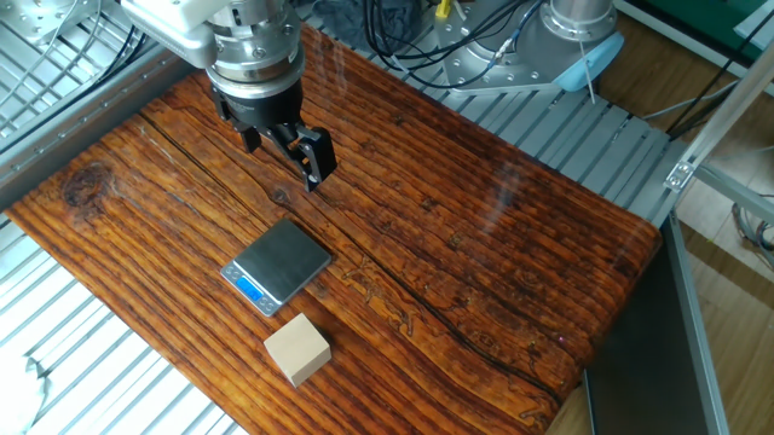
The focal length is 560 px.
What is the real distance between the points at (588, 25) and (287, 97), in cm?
51.2
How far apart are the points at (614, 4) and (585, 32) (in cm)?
5.2
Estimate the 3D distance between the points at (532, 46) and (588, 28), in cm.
10.4
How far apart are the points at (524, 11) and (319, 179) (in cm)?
51.9
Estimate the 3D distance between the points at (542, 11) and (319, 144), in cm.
49.4
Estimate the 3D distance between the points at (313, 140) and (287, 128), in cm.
3.0
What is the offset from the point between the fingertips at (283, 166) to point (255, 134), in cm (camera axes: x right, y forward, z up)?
-3.2, -0.2, 3.6
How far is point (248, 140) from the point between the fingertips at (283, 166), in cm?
4.9
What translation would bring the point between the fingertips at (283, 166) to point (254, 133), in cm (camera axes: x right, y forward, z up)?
-3.2, -0.5, 3.7
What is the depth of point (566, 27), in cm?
82.4
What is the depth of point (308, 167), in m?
0.59
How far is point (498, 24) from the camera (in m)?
0.93
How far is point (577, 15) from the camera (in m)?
0.80
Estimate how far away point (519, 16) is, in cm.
90.0
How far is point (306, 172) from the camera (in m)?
0.59
